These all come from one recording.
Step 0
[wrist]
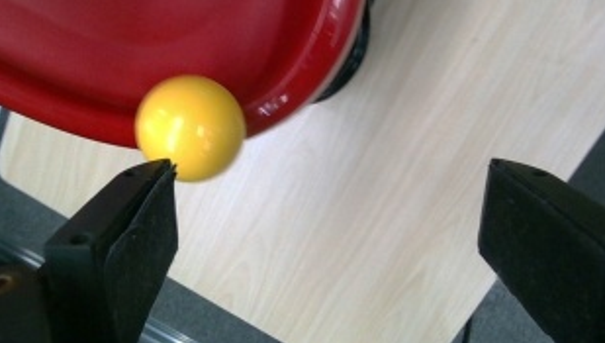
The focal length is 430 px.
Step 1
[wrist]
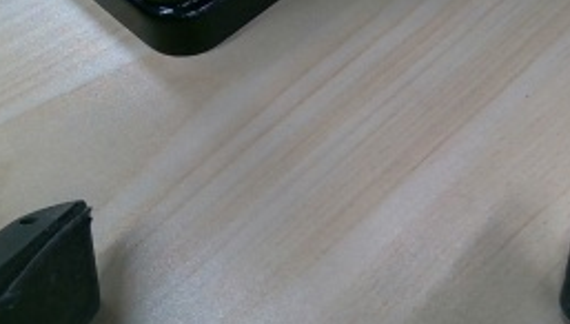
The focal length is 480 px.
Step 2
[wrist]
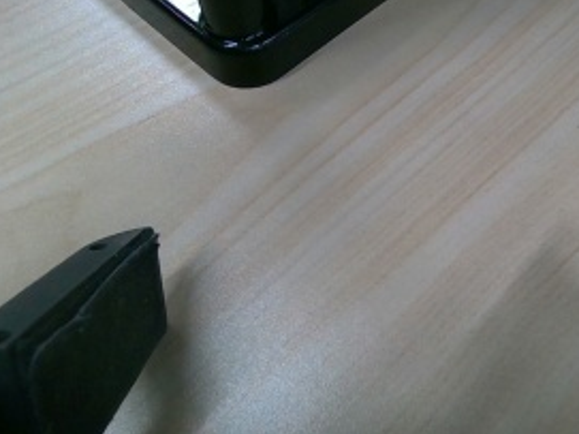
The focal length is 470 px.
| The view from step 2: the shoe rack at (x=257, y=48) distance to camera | 5 inches |
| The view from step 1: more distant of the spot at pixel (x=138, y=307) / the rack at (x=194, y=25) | the rack at (x=194, y=25) |
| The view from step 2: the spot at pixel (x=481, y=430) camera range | 3 inches |
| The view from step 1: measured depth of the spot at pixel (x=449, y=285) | 4 inches |
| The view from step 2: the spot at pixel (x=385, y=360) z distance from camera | 4 inches |
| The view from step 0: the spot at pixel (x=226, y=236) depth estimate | 20 inches |
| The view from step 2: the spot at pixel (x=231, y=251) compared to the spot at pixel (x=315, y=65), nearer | the spot at pixel (x=231, y=251) |
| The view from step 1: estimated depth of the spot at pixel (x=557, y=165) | 4 inches |
